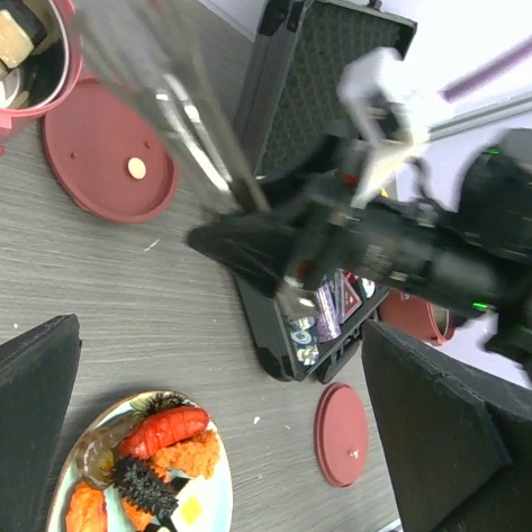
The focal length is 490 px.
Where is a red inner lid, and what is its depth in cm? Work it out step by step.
Position in the image: (341, 430)
Edge pixels: (341, 384), (341, 486)
Span in the image = 486 − 384 = 102 px
Real span ≈ 13.8 cm
Distance from the camera = focal length × real span ÷ span in the image = 490 × 13.8 ÷ 102 = 66.3 cm
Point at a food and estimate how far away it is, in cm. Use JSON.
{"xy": [176, 424], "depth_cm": 42.3}
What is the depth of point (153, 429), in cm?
40.8
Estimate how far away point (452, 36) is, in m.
0.740
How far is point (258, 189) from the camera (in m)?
0.350
